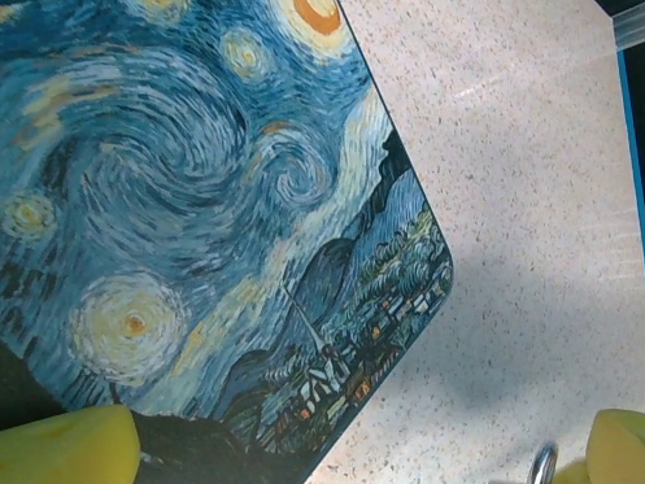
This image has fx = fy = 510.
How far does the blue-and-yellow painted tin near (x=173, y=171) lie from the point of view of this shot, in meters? Roughly 0.119 meters
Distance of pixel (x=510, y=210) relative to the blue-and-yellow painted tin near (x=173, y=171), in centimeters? Roughly 32.1 centimeters
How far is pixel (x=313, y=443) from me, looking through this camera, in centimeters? Roughly 13.6 centimeters
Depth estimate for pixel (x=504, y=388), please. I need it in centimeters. Roughly 34.3 centimeters
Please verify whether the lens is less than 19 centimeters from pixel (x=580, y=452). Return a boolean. False
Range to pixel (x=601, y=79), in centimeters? Roughly 58.8 centimeters
